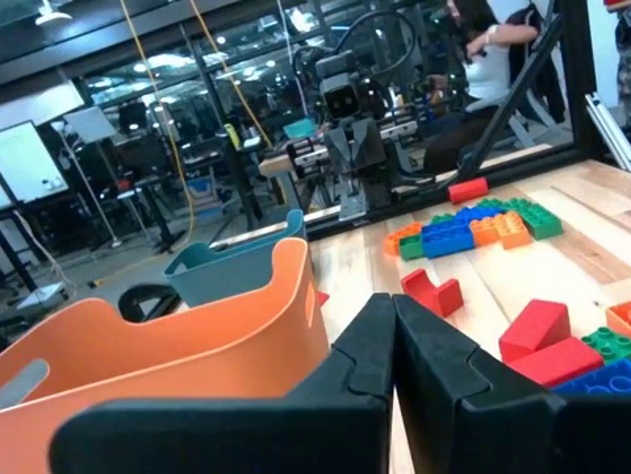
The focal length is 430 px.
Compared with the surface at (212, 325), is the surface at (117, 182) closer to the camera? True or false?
False.
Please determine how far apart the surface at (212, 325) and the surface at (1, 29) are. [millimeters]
Approximately 4623mm.
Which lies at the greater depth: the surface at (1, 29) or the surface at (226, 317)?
The surface at (1, 29).
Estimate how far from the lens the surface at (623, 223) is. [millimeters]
Approximately 386mm.
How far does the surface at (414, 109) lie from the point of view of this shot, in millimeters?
Approximately 533mm.
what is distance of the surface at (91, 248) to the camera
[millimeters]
Approximately 4290mm.
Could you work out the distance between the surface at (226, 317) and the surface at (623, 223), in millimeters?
Approximately 403mm.
